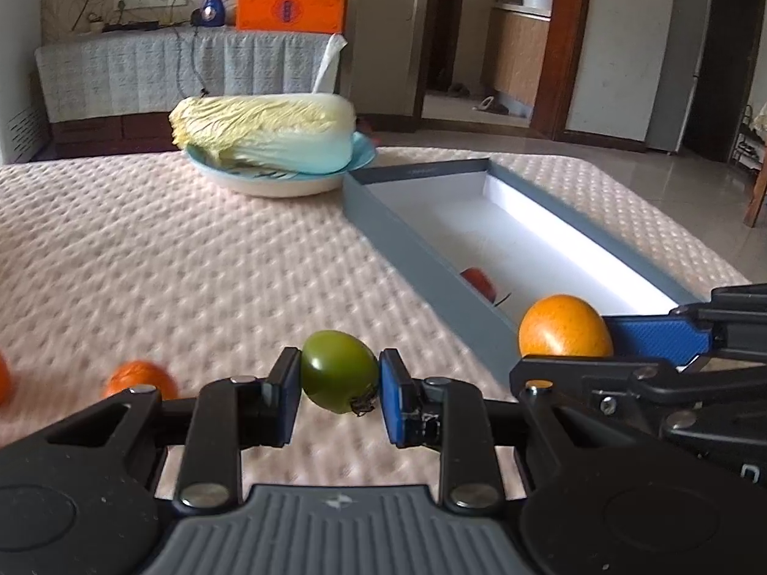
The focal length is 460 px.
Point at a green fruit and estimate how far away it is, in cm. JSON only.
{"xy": [340, 370], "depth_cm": 14.2}
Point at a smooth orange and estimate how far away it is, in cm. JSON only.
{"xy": [561, 323], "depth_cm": 14.1}
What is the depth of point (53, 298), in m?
0.28
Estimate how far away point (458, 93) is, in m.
3.34
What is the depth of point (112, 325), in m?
0.27
